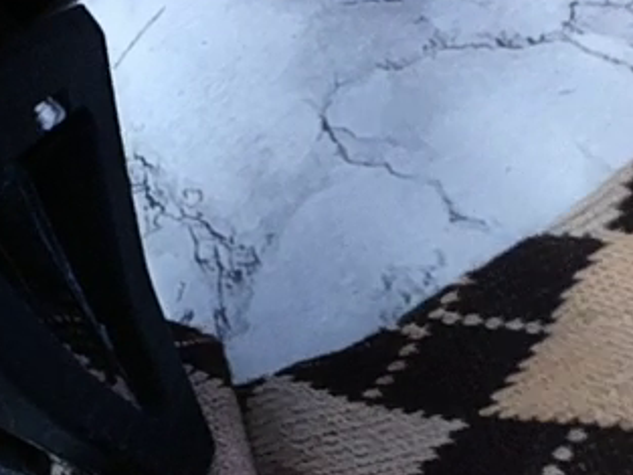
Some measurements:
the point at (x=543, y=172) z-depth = 12.9 cm
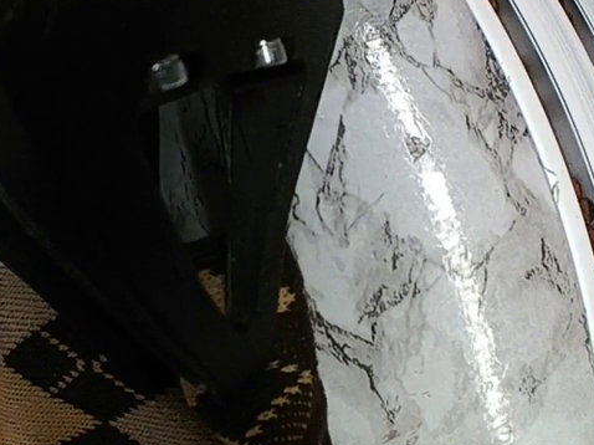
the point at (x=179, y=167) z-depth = 11.3 cm
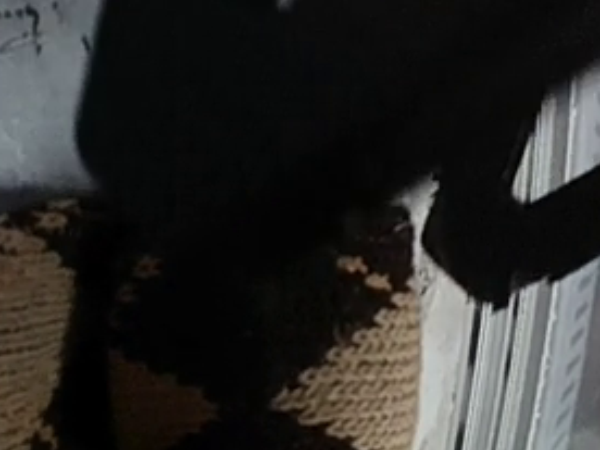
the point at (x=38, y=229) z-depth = 6.3 cm
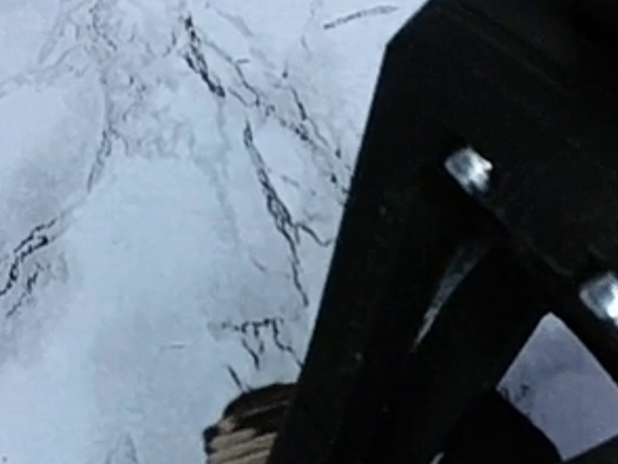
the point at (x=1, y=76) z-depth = 15.7 cm
